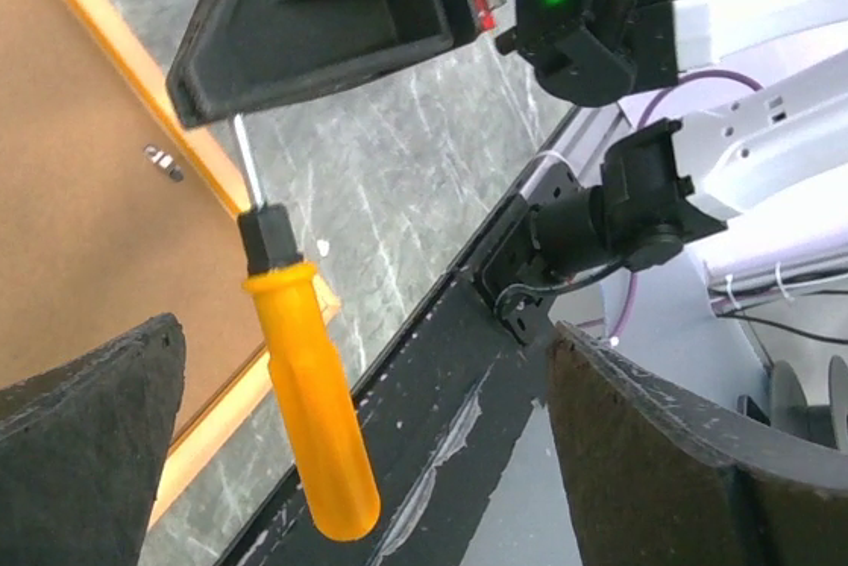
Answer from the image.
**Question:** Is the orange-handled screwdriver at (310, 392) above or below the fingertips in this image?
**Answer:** below

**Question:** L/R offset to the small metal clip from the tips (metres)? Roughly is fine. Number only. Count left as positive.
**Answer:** 0.11

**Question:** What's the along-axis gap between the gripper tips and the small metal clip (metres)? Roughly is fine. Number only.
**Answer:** 0.16

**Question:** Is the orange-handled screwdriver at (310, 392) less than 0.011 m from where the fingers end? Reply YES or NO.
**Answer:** NO

